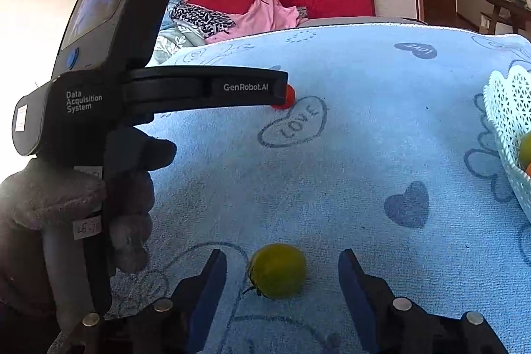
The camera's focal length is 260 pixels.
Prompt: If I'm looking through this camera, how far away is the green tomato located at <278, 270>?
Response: ~122 mm.

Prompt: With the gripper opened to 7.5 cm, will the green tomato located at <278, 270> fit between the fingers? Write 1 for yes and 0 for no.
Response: 1

